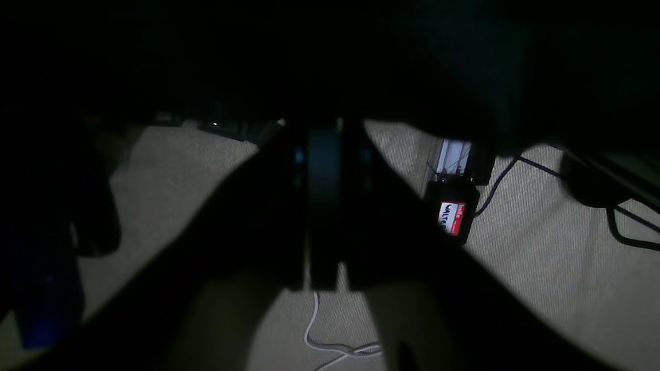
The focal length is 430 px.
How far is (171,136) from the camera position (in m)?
0.837

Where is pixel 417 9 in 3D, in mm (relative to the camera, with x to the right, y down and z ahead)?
(16, -32, 76)

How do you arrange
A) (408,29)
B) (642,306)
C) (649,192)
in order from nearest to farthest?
(408,29), (649,192), (642,306)

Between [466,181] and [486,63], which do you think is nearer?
[486,63]

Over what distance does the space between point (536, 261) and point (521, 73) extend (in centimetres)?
110.4

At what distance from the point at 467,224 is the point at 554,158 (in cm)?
25.1

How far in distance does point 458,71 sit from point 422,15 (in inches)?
0.52

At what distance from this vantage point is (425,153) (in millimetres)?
906

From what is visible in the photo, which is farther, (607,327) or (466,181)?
(607,327)

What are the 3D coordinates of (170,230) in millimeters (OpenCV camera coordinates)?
(-343, 95, 931)

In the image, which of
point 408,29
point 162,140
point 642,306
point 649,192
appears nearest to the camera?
point 408,29

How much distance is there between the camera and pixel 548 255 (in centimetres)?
106.2

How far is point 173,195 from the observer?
89.5 centimetres

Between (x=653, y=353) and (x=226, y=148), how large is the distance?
127.7 cm

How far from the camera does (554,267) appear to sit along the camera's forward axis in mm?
1080

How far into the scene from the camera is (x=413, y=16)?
0.252 ft

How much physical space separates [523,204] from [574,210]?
4.98 inches

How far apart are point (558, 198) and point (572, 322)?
38.4 cm

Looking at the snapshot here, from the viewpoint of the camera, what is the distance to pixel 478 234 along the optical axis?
1.023 meters

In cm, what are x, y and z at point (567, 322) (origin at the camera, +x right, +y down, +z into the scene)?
(61.6, 35.3, 116.3)

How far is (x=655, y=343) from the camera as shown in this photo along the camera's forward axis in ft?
3.994

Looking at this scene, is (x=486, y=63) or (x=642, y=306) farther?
(x=642, y=306)

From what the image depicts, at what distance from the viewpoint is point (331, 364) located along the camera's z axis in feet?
4.088
